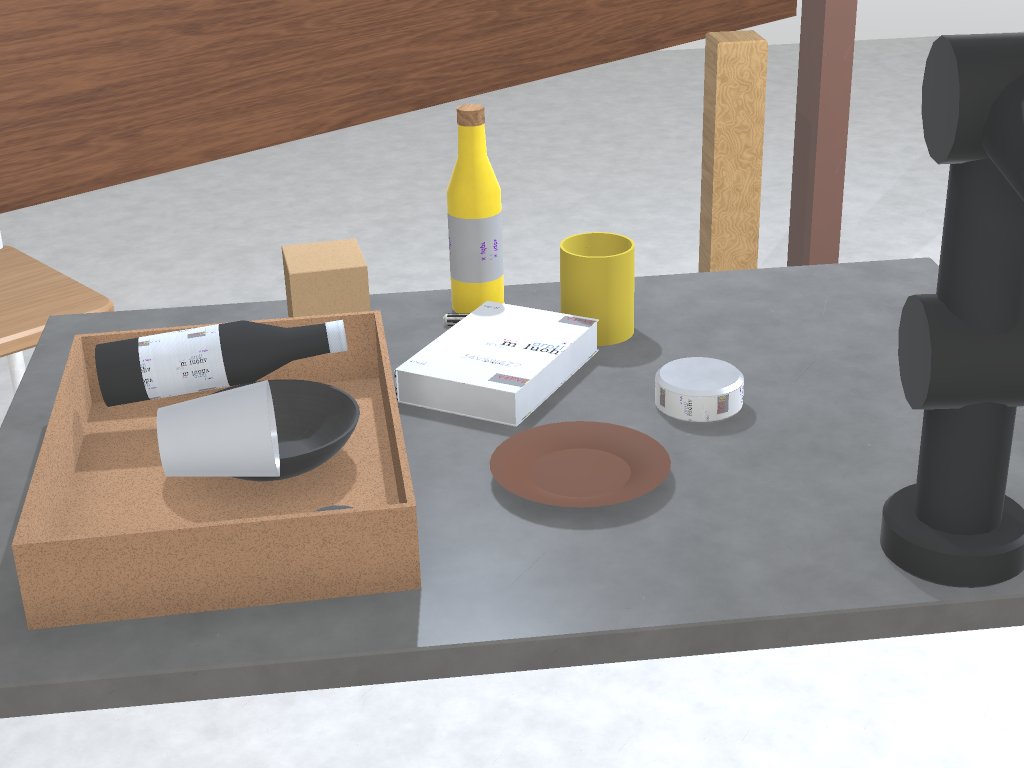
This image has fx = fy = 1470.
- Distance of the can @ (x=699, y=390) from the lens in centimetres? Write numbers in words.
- One hundred thirty-nine centimetres
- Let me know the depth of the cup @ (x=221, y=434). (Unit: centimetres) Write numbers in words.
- One hundred nineteen centimetres
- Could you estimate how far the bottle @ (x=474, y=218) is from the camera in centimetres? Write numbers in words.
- One hundred sixty-one centimetres
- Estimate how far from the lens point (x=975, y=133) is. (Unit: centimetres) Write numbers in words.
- One hundred centimetres
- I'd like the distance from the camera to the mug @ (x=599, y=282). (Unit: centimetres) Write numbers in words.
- One hundred fifty-four centimetres
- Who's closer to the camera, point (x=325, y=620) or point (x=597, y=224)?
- Point (x=325, y=620)
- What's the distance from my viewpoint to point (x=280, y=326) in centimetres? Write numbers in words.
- One hundred forty-seven centimetres
